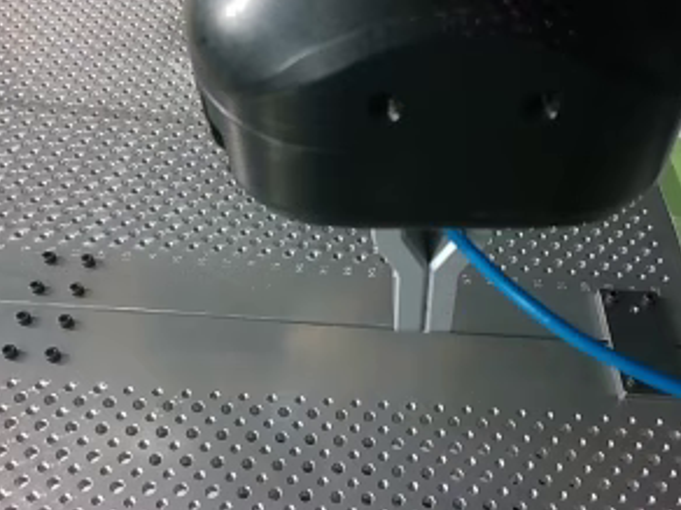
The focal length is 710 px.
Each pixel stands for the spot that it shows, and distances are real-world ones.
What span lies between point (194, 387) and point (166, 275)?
0.355 feet

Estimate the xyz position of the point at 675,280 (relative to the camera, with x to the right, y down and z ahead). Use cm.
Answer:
(28.6, 2.2, 59.6)

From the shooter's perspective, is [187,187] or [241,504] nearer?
[241,504]

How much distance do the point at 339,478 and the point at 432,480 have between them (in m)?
0.062

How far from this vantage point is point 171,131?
0.692 meters

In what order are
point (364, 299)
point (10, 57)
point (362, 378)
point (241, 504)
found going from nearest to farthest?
1. point (241, 504)
2. point (362, 378)
3. point (364, 299)
4. point (10, 57)

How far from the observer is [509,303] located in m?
0.569

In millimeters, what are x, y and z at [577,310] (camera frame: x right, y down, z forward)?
(193, 46, 569)

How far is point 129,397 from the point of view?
0.498 meters

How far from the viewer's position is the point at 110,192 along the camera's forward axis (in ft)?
2.077

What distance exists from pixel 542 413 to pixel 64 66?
0.583 m

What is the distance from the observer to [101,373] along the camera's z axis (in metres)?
0.510

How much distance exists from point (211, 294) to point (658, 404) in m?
0.350

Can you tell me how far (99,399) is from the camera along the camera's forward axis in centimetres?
49.6

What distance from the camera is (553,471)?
474 mm

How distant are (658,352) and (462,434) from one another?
17.6cm

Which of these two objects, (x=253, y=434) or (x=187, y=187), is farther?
(x=187, y=187)

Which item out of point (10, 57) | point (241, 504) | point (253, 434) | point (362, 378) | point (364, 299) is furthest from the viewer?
point (10, 57)

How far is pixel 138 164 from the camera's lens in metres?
0.659

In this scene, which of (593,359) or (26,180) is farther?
(26,180)

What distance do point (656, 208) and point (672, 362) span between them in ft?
0.588

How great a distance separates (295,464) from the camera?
0.469 metres

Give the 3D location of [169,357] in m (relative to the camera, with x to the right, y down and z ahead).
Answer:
(-0.125, 0.075, 0.522)
